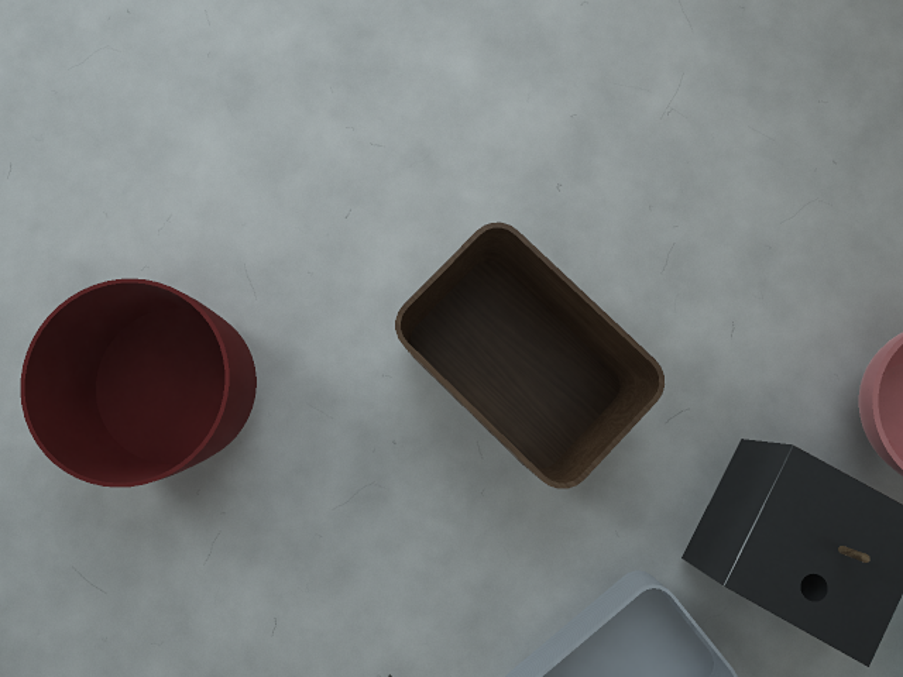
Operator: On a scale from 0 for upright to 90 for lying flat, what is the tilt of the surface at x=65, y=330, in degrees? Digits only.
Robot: 3
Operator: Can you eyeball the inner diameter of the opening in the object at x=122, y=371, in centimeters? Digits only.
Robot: 11.8
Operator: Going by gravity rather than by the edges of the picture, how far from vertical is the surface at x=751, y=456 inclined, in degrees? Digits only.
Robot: 0
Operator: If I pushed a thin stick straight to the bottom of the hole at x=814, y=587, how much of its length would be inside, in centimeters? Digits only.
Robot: 1.9
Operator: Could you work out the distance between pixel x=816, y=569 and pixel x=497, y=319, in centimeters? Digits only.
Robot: 24.4
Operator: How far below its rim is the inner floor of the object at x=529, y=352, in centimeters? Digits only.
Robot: 8.5
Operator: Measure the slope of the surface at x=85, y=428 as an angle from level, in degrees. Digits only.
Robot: 84
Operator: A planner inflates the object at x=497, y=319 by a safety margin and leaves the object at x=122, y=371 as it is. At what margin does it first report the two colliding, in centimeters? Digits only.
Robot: 10.1
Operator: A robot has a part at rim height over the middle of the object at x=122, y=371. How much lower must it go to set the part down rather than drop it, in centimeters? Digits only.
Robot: 6.6
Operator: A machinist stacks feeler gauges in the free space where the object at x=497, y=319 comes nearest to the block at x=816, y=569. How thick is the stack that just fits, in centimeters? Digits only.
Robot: 8.6
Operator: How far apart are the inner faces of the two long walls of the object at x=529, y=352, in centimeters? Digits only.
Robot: 8.8
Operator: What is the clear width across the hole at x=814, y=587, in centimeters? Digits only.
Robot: 1.6
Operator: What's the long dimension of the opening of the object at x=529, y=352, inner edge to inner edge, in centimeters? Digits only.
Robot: 13.5
